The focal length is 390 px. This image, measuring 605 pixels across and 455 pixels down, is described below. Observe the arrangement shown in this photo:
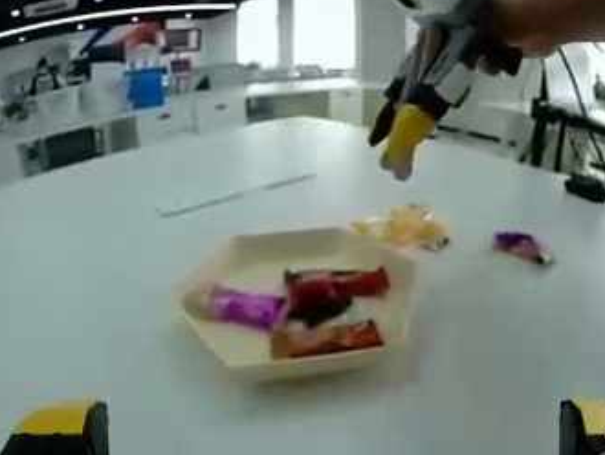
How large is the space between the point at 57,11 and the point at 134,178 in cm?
602.0

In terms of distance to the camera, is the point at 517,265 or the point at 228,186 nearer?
the point at 517,265

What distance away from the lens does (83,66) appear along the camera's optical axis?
193.82 inches

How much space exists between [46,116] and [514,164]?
235.8cm

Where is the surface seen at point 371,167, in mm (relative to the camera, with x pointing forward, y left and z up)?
(762, -137, 120)

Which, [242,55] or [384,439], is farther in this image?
[242,55]

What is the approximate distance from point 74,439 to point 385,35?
443.7 cm

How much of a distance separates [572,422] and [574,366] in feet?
0.745

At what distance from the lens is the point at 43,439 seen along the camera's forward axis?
0.242 feet

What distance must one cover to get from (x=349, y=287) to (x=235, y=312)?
0.105 metres

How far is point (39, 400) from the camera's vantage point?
9.05 inches

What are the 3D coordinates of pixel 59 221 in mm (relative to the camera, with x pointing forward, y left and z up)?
(570, 417, 14)

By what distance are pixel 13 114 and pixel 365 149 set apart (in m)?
4.861

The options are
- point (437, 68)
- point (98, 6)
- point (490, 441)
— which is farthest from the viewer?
point (98, 6)

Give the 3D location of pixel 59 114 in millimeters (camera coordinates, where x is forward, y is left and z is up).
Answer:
(1934, 1472, 683)

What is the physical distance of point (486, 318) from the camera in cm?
31.6

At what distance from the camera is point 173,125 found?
234.8 centimetres

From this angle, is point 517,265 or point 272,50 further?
point 272,50

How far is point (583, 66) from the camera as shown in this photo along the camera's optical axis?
0.844m

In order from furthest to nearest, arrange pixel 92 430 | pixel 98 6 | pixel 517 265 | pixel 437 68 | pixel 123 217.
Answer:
pixel 98 6, pixel 123 217, pixel 517 265, pixel 437 68, pixel 92 430

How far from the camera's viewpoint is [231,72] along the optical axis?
3758 mm

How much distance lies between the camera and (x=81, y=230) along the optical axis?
530 mm

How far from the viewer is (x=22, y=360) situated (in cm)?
27.0
